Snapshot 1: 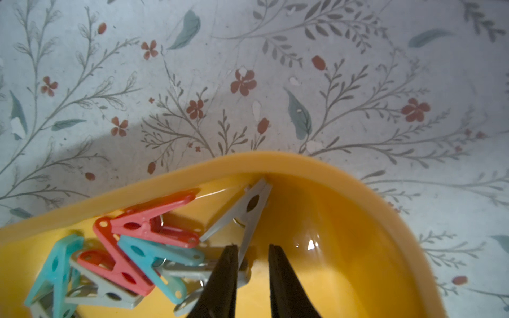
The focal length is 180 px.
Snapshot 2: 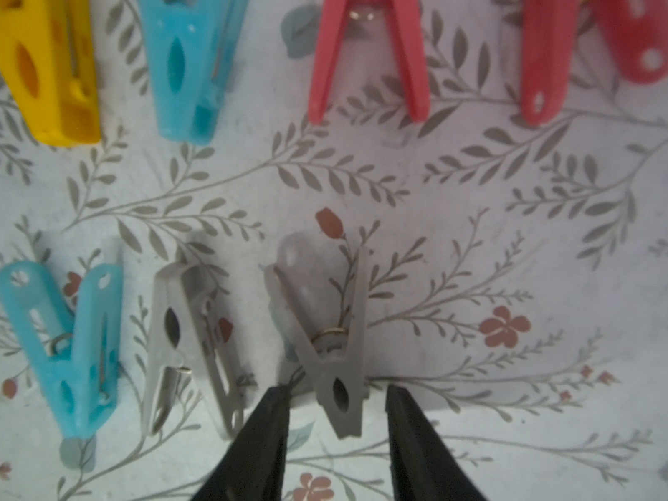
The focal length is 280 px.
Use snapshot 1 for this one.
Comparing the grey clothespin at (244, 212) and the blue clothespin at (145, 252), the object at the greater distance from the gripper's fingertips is the blue clothespin.
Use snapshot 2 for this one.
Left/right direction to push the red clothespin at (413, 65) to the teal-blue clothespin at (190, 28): left.
